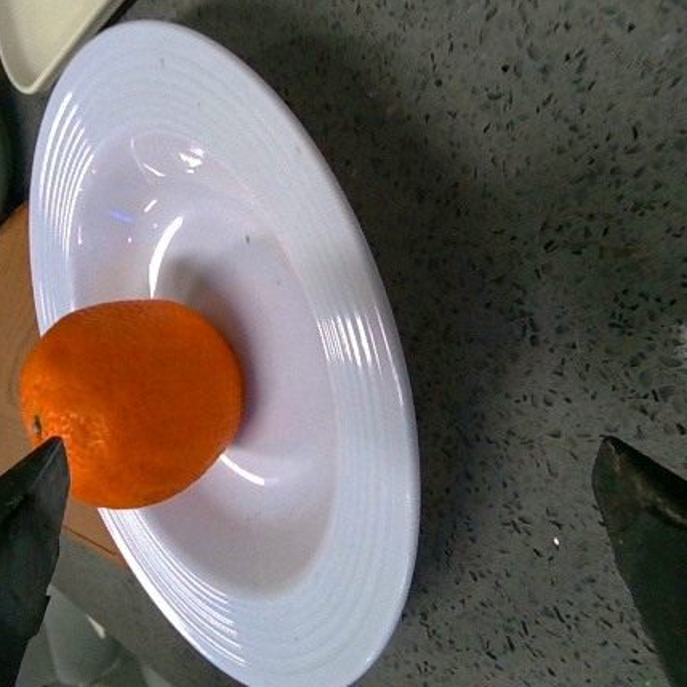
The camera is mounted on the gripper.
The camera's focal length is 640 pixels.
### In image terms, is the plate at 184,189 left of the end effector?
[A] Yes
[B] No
[A]

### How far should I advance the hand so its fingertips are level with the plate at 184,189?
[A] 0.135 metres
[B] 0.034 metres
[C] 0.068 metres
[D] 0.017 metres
[A]

